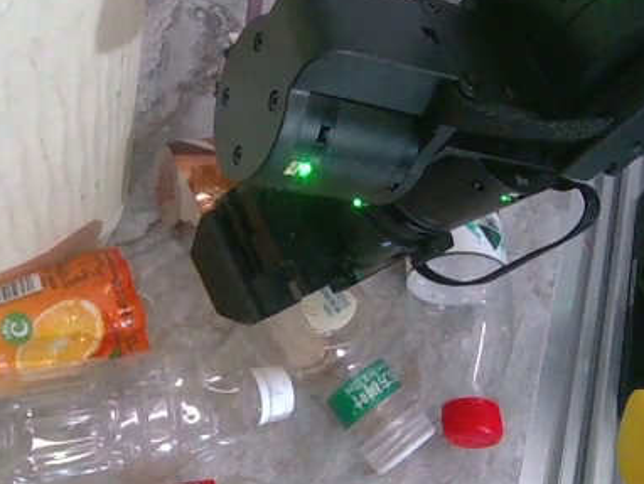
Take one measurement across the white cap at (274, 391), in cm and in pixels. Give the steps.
Physical size ≈ 2.9 cm
Edge pixels: (271, 366), (278, 421)
Size in pixels = √((278 - 271)² + (421 - 366)²) = 55 px
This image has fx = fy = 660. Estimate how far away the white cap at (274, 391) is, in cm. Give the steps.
Distance = focal length · physical size / size in pixels = 660 · 2.9 / 55 = 34.8 cm
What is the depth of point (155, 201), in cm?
45.8
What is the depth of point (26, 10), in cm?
23.0
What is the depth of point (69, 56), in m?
0.27
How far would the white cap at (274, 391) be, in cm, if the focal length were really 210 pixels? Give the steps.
Distance = focal length · physical size / size in pixels = 210 · 2.9 / 55 = 11.1 cm
